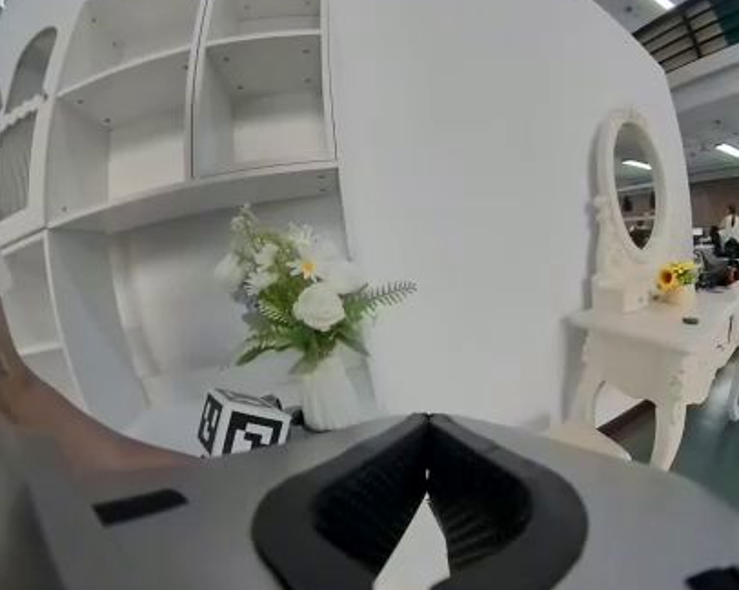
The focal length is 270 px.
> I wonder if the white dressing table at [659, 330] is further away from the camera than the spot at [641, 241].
no
